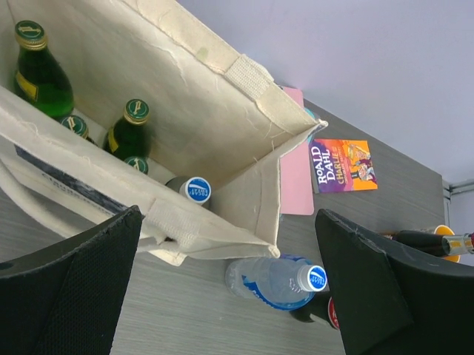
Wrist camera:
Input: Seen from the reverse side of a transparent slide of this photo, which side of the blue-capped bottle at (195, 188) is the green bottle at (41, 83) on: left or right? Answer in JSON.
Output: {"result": "right"}
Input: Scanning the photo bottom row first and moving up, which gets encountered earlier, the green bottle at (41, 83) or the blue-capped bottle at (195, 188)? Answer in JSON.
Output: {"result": "the blue-capped bottle"}
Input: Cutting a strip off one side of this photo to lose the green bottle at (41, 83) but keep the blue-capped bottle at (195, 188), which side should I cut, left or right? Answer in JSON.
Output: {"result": "left"}
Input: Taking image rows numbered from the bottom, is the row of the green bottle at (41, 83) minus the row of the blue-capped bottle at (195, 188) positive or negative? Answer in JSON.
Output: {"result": "positive"}
